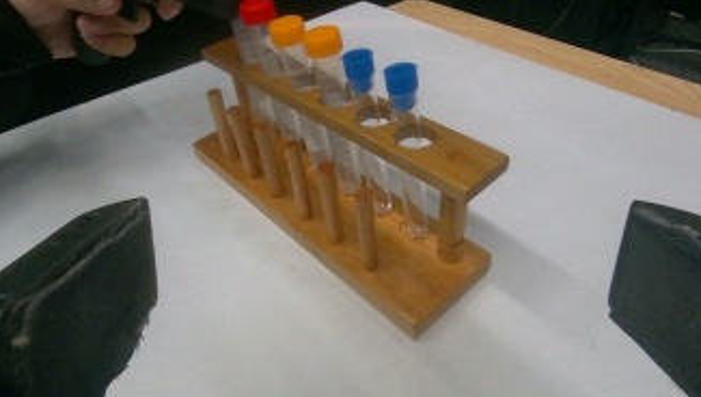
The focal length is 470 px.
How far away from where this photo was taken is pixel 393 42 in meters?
0.53

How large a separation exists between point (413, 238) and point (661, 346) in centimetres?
21.0

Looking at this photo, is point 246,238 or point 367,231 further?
point 246,238

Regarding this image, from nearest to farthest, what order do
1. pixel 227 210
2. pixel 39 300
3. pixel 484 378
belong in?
1. pixel 39 300
2. pixel 484 378
3. pixel 227 210

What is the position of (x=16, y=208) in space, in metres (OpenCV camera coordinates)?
(-0.264, 0.008, 0.358)

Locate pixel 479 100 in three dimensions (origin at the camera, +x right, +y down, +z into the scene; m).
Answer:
(0.117, -0.089, 0.428)

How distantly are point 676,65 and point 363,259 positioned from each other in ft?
6.07

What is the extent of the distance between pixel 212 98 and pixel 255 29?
0.191 feet

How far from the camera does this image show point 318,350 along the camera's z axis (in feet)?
0.83

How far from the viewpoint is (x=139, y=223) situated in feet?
0.26

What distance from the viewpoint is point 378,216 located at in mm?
304

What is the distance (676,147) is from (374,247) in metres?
0.26

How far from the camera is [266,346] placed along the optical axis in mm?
255

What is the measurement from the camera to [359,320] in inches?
10.42

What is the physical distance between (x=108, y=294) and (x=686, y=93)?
530mm

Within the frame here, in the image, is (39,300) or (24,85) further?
(24,85)

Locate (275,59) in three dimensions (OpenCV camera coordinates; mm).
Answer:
(-50, -91, 303)

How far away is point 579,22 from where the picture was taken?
1.48m

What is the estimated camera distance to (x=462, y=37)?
20.79 inches

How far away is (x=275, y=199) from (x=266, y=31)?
11.1 centimetres

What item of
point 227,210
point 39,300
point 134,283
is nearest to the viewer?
point 39,300

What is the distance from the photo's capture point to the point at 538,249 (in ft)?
0.97

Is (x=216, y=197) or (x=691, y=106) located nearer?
(x=216, y=197)
